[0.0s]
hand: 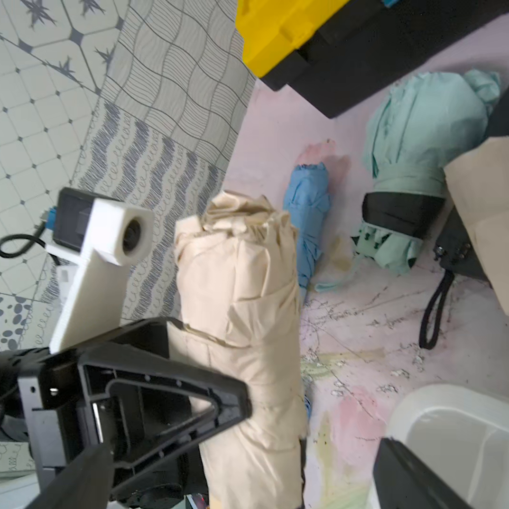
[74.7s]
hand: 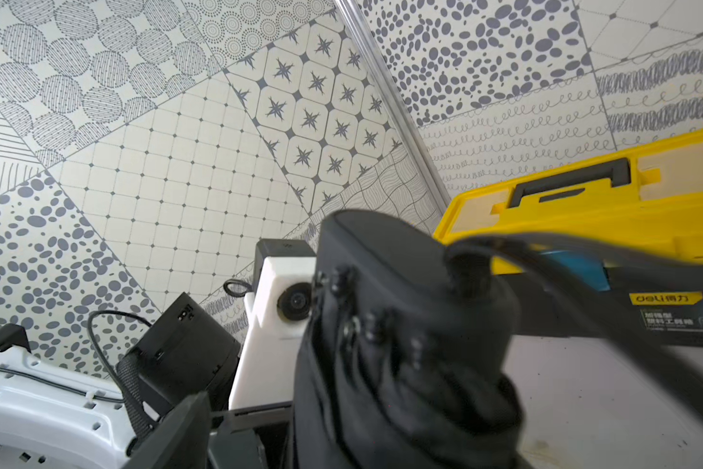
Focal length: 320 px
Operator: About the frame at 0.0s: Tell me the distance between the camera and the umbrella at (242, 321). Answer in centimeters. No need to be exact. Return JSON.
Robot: {"answer_cm": 14}
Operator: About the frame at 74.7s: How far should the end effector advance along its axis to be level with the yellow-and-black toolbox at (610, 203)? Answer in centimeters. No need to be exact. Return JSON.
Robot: {"answer_cm": 27}
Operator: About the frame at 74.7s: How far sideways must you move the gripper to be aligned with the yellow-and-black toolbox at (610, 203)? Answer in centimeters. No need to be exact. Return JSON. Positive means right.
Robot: {"right_cm": 32}
